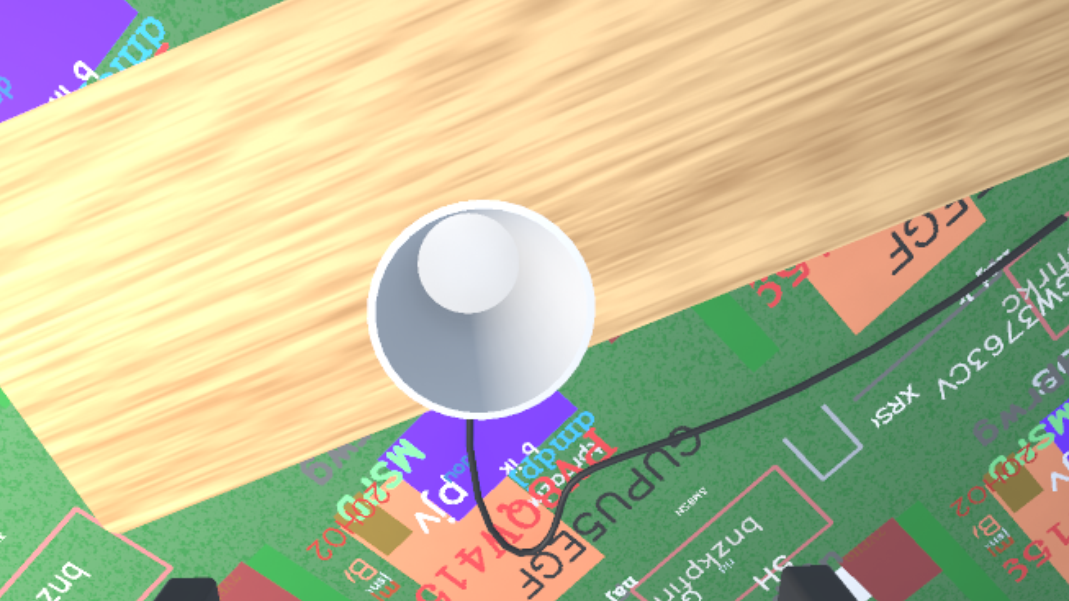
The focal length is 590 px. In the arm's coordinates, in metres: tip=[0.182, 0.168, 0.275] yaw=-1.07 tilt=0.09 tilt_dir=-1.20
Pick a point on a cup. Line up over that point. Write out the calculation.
Cup: pixel (480, 310)
Where the gripper would land: (458, 307)
Gap right in the picture ≈ 0.012 m
Gap up in the picture ≈ -0.002 m
Picture right, in the arm's axes = (cos(yaw), sin(yaw)) = (cos(-1.07), sin(-1.07)) = (0.480, -0.877)
Picture up, in the arm's axes = (-sin(yaw), cos(yaw)) = (0.877, 0.480)
Move = gap right × picture right + gap up × picture up = 0.012 × (0.480, -0.877) + (-0.002) × (0.877, 0.480) = (0.004, -0.011) m
Goal = tip + move = (0.182, 0.168) + (0.004, -0.011) = (0.186, 0.157) m
Length of the move = √(0.004² + (-0.011)²) = 0.012 m
Lined up before the move (within 0.02 m)? 0.012 < 0.02, so yes
